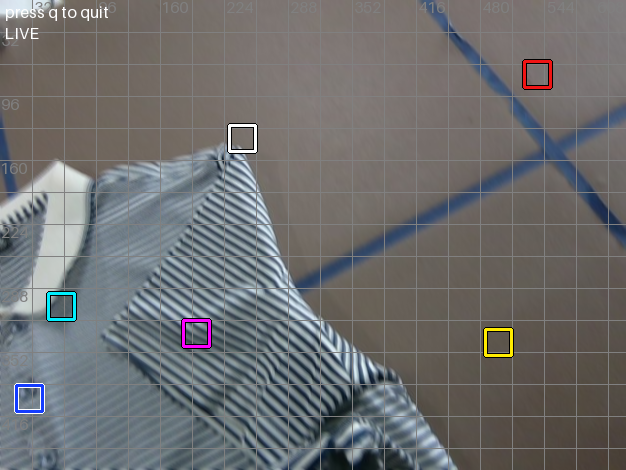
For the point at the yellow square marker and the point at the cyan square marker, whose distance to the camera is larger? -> The point at the cyan square marker.
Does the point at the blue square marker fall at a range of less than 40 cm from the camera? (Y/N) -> Y.
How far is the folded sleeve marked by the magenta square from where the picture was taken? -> Around 30.4 cm.
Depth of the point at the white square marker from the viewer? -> Around 37.5 cm.
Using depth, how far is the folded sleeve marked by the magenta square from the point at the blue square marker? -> Around 13.3 cm.
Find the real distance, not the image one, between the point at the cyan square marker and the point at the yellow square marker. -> Around 31.3 cm.
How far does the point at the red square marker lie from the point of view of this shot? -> Around 35.0 cm.
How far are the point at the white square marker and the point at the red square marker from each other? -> Around 23.8 cm.
